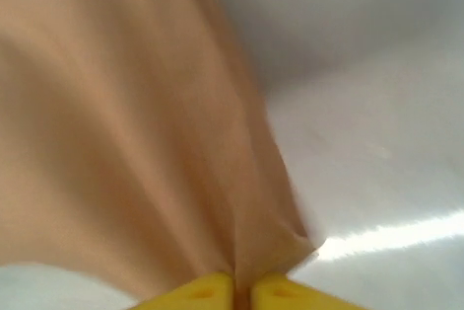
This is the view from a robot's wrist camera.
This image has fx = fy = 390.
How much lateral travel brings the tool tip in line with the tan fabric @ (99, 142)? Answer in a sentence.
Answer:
Relative to the jaws, the side-to-side position of the tan fabric is 6.8cm left.
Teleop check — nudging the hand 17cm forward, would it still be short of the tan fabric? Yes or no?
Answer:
No.
